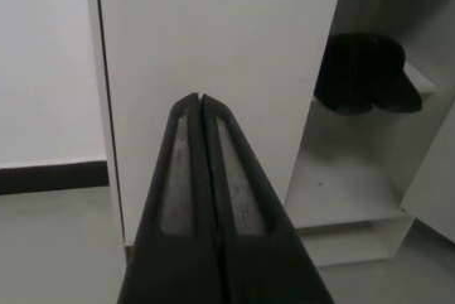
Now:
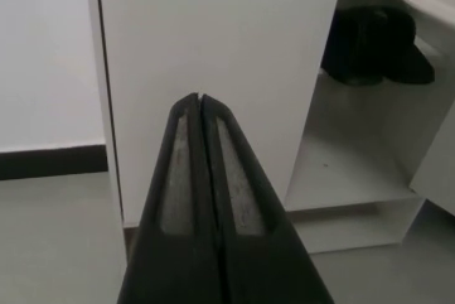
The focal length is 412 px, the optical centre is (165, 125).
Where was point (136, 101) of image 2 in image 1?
[139, 132]
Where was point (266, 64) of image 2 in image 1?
[262, 98]
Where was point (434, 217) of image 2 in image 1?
[424, 236]
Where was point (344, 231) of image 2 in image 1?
[338, 247]
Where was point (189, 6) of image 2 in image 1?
[189, 47]
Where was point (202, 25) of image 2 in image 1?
[201, 64]
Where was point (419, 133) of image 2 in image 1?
[409, 154]
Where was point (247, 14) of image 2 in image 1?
[244, 53]
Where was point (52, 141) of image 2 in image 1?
[55, 158]
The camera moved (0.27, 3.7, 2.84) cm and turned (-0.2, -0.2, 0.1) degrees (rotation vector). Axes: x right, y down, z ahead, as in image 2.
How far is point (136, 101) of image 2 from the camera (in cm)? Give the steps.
Match in image 1: (139, 132)
Lens distortion: small
Corrected for the turn = (139, 132) rotated by (0.2, 0.2, -0.1) degrees = (140, 131)
Disparity in y = 131 - 101 = 30 px
Pixels from centre = 131 - 125 = 6 px
Depth = (focal length · move down - pixels from centre · move ahead) / disparity = (412 · 3.7 - 6 · 2.84) / 30 = (1524.4 - 17.04) / 30 = 1507.36 / 30 = 50.2 cm
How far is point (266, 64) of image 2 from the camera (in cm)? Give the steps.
Match in image 1: (262, 98)
Lens distortion: small
Corrected for the turn = (262, 98) rotated by (0.2, 0.2, -0.1) degrees = (263, 96)
Disparity in y = 96 - 64 = 32 px
Pixels from centre = 96 - 125 = -29 px
Depth = (focal length · move down - pixels from centre · move ahead) / disparity = (412 · 3.7 - (-29) · 2.84) / 32 = (1524.4 - (-82.36)) / 32 = 1606.76 / 32 = 50.2 cm
